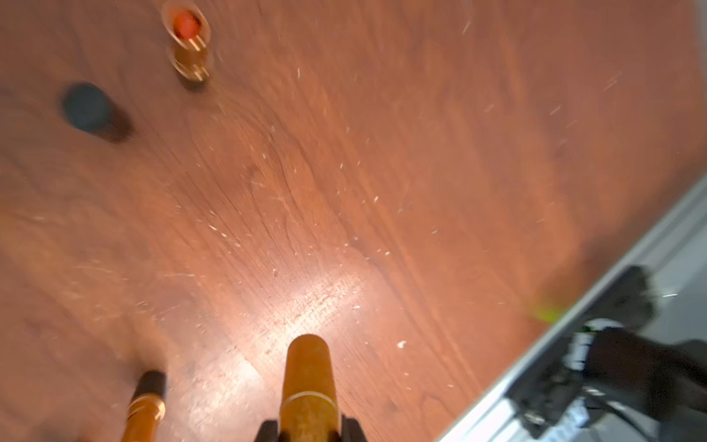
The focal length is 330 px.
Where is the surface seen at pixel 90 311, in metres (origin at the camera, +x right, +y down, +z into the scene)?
(-0.164, 0.052, 0.181)

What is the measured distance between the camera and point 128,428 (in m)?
0.158

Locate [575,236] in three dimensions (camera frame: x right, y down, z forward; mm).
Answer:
(219, 17, 359)

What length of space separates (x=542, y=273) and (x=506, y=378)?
10.5cm

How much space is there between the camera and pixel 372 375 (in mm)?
274

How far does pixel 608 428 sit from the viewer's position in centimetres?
41.7

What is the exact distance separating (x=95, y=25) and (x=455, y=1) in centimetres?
24.3

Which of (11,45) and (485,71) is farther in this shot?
(485,71)

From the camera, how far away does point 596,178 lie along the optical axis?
1.184ft

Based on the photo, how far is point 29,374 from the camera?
169 mm

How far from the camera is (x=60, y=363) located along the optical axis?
0.176 metres

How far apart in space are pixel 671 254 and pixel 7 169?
24.21 inches

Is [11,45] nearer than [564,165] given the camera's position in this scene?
Yes

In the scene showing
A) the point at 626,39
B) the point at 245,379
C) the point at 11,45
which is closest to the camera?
the point at 11,45

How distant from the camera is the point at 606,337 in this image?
13.63 inches

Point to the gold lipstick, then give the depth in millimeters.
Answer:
(308,402), 85 millimeters

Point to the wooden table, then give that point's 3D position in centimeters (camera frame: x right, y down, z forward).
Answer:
[356, 172], at (0.0, -3.3, 24.8)

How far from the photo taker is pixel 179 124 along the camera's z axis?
19.3 centimetres

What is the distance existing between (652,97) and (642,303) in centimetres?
20.2
